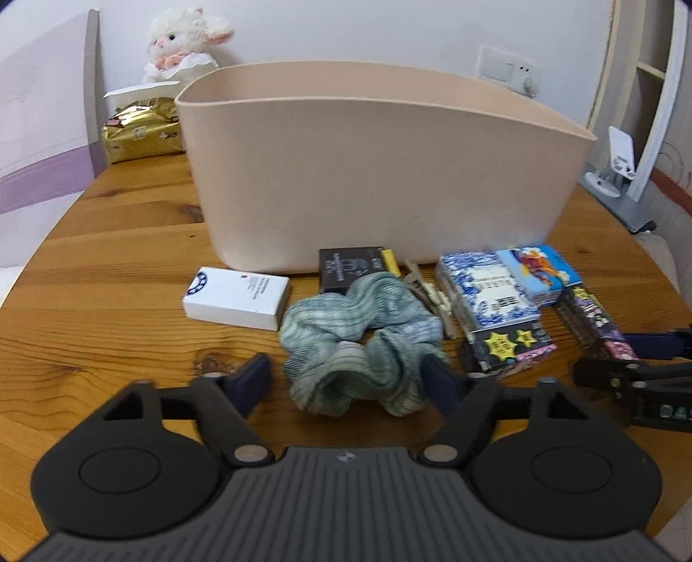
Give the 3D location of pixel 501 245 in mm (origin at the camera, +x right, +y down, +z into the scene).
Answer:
(114, -27, 221)

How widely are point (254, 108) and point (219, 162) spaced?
0.034 m

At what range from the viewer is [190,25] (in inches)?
13.62

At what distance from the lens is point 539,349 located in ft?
0.507

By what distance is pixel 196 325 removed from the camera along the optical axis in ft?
0.594

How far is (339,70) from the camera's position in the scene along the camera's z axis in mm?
281

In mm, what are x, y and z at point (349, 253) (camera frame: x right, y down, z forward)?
(1, -16, 187)

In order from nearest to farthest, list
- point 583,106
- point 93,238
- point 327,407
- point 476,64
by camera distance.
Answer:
point 327,407
point 93,238
point 476,64
point 583,106

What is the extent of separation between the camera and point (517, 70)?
0.539 metres

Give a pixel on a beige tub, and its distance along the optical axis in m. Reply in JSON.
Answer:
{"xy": [381, 182], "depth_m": 0.162}

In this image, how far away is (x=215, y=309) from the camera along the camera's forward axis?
0.575 feet

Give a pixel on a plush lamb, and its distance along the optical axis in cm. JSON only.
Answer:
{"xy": [181, 47], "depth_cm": 36.0}

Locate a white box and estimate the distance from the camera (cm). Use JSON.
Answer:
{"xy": [235, 298], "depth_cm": 17.9}

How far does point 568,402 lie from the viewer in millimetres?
75

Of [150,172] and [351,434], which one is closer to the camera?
[351,434]

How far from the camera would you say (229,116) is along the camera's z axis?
124 millimetres

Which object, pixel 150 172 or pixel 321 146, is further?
pixel 150 172

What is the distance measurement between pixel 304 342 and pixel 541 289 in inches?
6.34

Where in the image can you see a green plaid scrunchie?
[363, 341]

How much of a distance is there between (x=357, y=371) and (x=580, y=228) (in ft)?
1.125

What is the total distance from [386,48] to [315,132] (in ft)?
1.776

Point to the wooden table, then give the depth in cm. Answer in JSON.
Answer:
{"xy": [108, 328], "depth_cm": 17.1}

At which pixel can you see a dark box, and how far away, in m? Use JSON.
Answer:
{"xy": [348, 268], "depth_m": 0.178}
